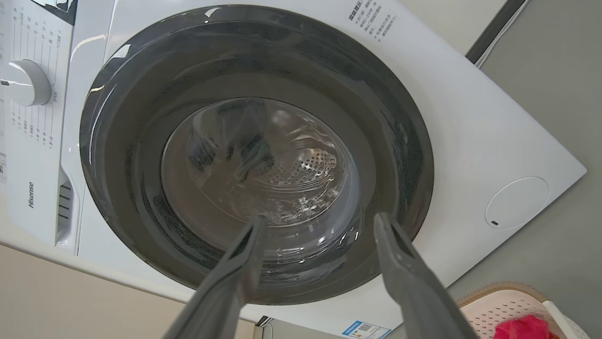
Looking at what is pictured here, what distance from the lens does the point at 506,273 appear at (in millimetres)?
469

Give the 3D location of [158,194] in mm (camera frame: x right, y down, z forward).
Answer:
(-209, 37, 403)

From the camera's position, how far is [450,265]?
485 millimetres

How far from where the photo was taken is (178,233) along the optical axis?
45.1 centimetres

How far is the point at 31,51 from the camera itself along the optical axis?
12.61 inches

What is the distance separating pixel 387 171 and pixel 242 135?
0.681 ft

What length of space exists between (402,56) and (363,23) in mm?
58

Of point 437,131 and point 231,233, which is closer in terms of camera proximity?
point 437,131

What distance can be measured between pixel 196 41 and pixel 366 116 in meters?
0.195

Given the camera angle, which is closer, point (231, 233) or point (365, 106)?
point (365, 106)

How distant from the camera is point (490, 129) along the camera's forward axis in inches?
13.60

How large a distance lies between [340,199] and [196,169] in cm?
23.0

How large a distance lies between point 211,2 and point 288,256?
40.4 cm

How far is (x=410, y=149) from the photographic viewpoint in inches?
12.39

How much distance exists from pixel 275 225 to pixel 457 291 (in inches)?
15.51

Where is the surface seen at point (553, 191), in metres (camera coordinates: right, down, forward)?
(0.404, 0.035, 0.392)

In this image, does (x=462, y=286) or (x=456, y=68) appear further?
(x=462, y=286)

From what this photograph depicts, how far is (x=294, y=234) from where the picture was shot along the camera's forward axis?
0.490 m

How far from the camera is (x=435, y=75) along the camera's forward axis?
12.36 inches

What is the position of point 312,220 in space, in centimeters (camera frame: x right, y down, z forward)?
(2.2, 9.2, 47.5)

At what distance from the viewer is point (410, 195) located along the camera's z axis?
347mm
